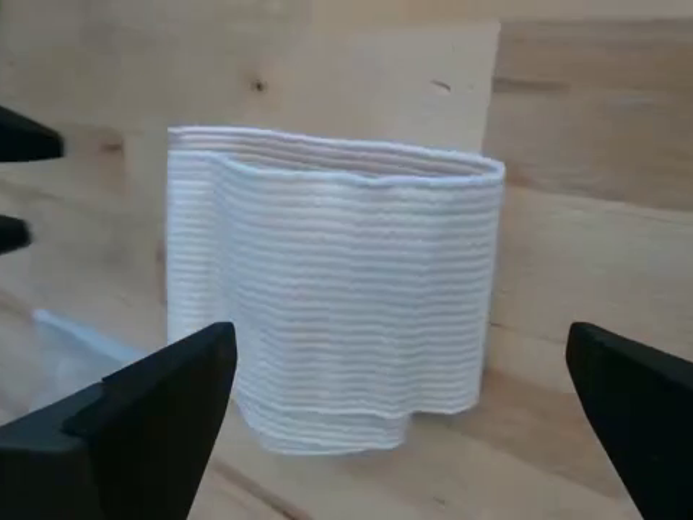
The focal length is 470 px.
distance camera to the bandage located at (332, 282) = 5.1 inches.
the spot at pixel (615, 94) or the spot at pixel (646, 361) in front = The spot at pixel (646, 361).
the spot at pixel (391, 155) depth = 5.6 inches.
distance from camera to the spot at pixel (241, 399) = 6.1 inches.
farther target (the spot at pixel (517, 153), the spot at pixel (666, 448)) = The spot at pixel (517, 153).
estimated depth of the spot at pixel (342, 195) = 4.8 inches.
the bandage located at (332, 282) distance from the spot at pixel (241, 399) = 2.2 inches.
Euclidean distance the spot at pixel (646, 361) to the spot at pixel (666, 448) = 0.6 inches.
